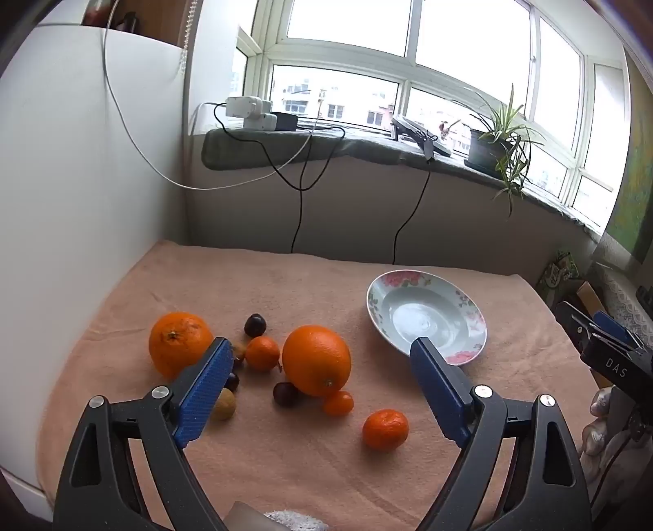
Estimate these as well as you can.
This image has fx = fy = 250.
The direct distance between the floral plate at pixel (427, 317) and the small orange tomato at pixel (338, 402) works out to 19.8 centimeters.
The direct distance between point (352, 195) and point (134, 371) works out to 49.5 centimeters.
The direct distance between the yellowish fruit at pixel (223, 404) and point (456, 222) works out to 61.6 centimeters.
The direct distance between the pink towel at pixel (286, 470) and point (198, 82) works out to 68.2 centimeters.
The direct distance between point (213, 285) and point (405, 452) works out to 32.4 centimeters.
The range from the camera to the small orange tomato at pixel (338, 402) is 20.8 centimeters.
